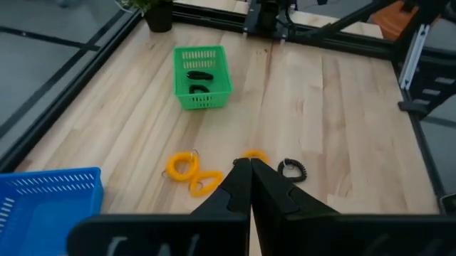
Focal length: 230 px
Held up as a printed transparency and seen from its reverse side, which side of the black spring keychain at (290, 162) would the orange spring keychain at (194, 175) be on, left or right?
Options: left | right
right
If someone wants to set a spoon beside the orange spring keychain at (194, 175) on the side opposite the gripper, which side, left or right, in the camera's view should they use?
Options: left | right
left
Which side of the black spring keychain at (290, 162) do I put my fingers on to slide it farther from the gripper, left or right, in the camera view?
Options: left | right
left
